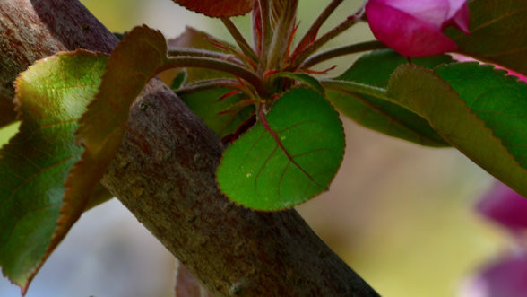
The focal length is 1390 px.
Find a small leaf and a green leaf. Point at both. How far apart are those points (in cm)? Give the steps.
Small leaf: at (517, 138), depth ≈ 16.0 cm
Green leaf: at (39, 161), depth ≈ 15.7 cm
Difference in the image plane ≈ 5.5 cm
Depth difference = 16.0 - 15.7 = 0.3 cm
Straight-line distance = √(difference in the image plane² + depth difference²) = √(5.5² + 0.3²) = 5.5 cm
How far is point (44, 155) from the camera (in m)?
0.16
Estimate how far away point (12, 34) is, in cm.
15.9
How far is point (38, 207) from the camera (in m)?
0.15
